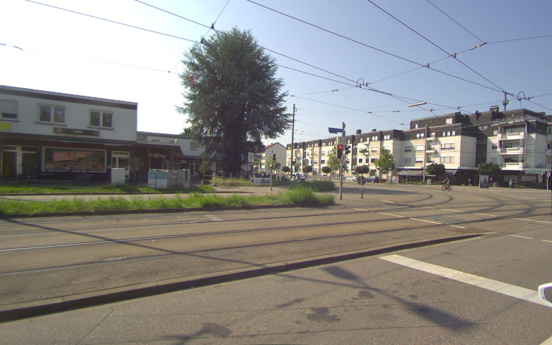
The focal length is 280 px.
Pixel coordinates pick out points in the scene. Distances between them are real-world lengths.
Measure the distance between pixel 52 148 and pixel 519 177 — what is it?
74616 millimetres

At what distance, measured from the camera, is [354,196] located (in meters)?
18.4

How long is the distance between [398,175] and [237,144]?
138 ft

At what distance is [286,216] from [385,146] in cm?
6740

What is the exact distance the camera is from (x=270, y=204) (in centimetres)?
1234

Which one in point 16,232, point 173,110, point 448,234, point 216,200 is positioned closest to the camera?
point 16,232

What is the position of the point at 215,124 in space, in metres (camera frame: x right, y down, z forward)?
(-7.57, -5.85, 33.98)

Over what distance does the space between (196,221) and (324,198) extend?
300 inches

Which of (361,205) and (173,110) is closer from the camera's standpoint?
(361,205)

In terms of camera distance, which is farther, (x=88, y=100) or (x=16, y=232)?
(x=88, y=100)

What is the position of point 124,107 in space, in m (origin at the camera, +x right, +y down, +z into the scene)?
(-13.32, -5.60, 24.62)

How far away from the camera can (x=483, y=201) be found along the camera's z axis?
18.4 metres

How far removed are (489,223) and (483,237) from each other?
2771 mm

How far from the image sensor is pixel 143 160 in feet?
92.9

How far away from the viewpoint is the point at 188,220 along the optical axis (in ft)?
27.2

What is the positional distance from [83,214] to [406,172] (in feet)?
223

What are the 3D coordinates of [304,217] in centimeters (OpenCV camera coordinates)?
(89, 139, 948)

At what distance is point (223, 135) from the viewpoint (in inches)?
1450

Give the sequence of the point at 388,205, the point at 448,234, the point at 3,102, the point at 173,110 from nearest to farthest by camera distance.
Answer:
the point at 448,234 < the point at 388,205 < the point at 3,102 < the point at 173,110

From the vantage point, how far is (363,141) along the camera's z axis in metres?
76.2

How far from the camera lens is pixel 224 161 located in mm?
35664

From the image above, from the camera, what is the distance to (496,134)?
56.8 metres

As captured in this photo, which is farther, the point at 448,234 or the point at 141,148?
the point at 141,148
